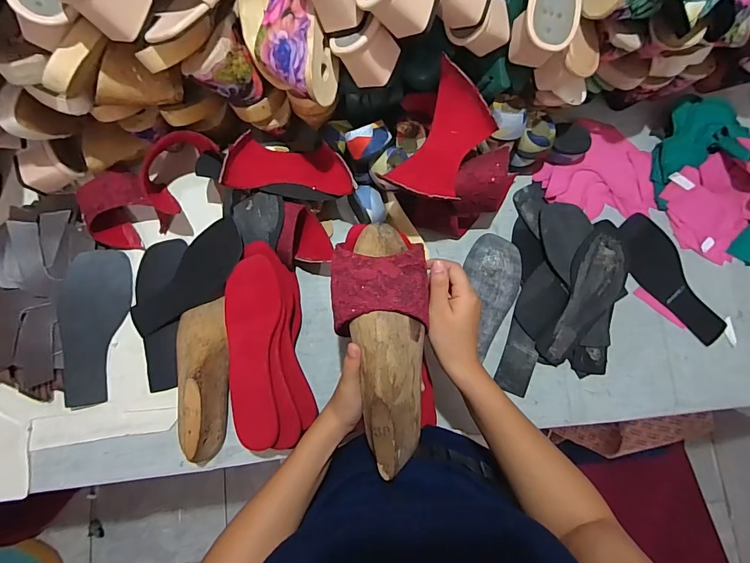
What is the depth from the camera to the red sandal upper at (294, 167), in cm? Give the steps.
Opposite edges: (219, 173), (355, 184)
True span across the line of sight: about 18.3 cm
Span in the image = sqrt((355 - 219)^2 + (184 - 173)^2) = 136 px
Focal length: about 410 px
Distance = focal length * true span / span in the image = 410 * 18.3 / 136 = 55.2 cm
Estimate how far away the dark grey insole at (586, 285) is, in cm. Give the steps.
Opposite edges: (612, 226), (552, 365)
True span across the line of sight: about 21.4 cm
Span in the image = sqrt((612 - 552)^2 + (365 - 226)^2) = 151 px
Distance = focal length * true span / span in the image = 410 * 21.4 / 151 = 58.1 cm
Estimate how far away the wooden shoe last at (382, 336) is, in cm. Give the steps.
Opposite edges: (369, 224), (406, 463)
True span across the line of sight: about 23.1 cm
Span in the image = sqrt((406 - 369)^2 + (463 - 224)^2) = 242 px
Distance = focal length * true span / span in the image = 410 * 23.1 / 242 = 39.1 cm
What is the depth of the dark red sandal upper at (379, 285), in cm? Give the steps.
Opposite edges: (330, 290), (429, 290)
True span across the line of sight: about 9.7 cm
Span in the image = 429 - 330 = 99 px
Distance = focal length * true span / span in the image = 410 * 9.7 / 99 = 40.2 cm
